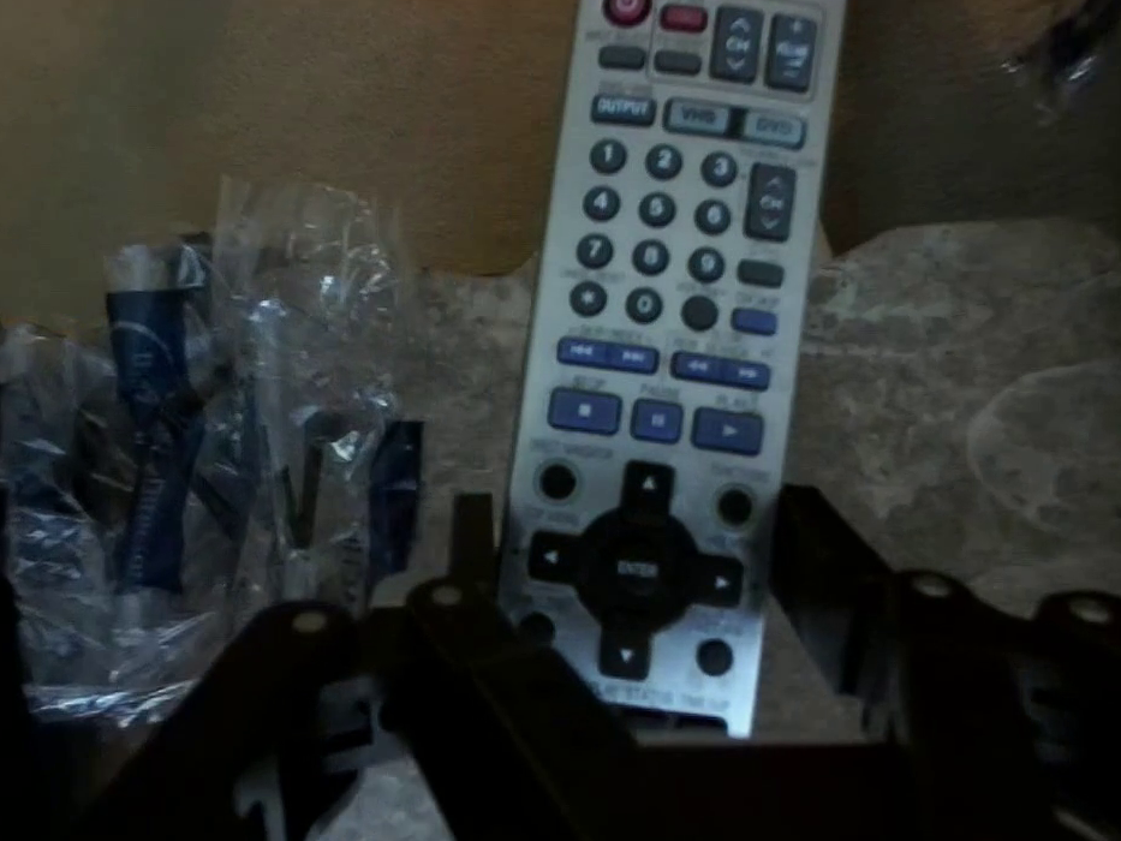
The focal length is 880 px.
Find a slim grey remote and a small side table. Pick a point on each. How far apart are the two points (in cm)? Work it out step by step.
Slim grey remote: at (666, 350), depth ≈ 16.3 cm
Small side table: at (1015, 399), depth ≈ 25.0 cm
Offset across the image ≈ 11.8 cm
Depth offset = 25.0 − 16.3 = 8.7 cm
Distance = √(offset across the image² + depth offset²) = √(11.8² + 8.7²) = 14.7 cm
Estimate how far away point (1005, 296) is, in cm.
25.3
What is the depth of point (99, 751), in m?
0.356
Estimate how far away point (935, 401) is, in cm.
25.7
